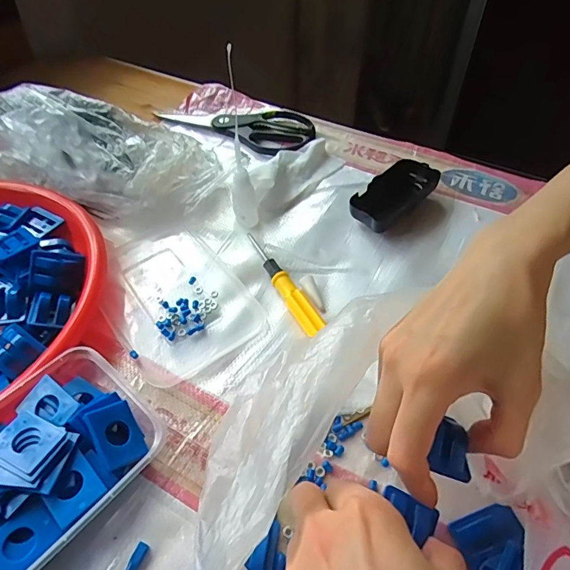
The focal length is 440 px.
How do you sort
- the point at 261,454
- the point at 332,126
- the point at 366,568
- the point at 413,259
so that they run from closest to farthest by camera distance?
the point at 366,568 → the point at 261,454 → the point at 413,259 → the point at 332,126

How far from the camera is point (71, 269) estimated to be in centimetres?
40.5

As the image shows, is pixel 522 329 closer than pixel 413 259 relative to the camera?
Yes

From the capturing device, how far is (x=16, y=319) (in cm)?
37.5

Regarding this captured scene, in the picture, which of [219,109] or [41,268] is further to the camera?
[219,109]

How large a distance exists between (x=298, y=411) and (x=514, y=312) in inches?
4.92

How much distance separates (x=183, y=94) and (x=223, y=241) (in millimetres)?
308

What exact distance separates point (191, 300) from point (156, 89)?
41.6 centimetres

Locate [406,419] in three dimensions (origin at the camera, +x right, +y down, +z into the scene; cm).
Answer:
(6.2, 6.8, 22.5)

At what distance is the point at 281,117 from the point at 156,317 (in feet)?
1.116

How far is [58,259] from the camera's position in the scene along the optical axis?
0.395m

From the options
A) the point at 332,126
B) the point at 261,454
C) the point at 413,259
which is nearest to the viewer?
the point at 261,454

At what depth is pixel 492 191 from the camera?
509 mm

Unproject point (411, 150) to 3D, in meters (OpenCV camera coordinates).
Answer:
(0.159, -0.168, 0.554)

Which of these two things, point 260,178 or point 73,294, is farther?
point 260,178

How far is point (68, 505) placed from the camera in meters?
0.277

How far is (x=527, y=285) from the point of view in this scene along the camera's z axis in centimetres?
23.8

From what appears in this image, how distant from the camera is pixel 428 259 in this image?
44.2cm

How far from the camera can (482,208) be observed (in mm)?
485

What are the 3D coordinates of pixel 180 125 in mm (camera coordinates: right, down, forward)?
(-139, -212, 589)

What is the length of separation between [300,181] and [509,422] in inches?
13.72

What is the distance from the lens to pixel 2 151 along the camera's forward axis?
473 mm

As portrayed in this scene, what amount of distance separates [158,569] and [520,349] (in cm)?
25.3
